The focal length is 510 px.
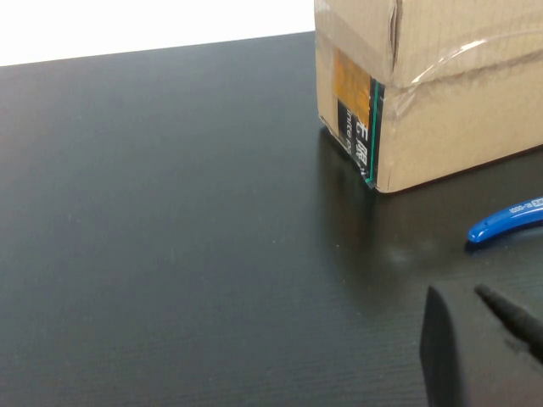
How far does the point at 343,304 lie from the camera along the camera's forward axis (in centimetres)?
27.4

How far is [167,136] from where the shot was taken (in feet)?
1.360

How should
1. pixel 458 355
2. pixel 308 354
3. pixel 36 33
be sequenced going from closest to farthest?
pixel 458 355, pixel 308 354, pixel 36 33

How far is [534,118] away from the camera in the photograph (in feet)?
1.115

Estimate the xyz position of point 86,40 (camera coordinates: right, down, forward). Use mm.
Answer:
(-193, -186, 551)

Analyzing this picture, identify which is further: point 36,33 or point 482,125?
point 36,33

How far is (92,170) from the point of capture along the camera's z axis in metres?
0.387

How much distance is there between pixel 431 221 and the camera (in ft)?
1.038

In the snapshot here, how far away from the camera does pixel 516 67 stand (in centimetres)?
30.6

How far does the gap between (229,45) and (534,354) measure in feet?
1.664

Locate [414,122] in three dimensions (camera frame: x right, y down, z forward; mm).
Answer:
(87, -55, 307)

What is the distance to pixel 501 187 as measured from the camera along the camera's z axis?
0.334 metres

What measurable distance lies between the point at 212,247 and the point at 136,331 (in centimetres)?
6.9

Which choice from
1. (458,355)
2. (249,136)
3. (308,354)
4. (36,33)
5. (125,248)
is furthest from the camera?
(36,33)

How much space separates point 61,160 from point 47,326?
16.3cm

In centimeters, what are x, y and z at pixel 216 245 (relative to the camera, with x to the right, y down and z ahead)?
(-3.2, 1.9, 31.5)

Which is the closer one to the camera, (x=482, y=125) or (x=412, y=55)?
(x=412, y=55)

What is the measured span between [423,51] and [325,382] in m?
0.179

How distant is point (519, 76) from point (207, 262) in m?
0.218

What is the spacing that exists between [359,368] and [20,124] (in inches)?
14.19

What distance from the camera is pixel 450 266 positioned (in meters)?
0.288

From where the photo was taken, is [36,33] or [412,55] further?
[36,33]

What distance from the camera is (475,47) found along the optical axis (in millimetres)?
286
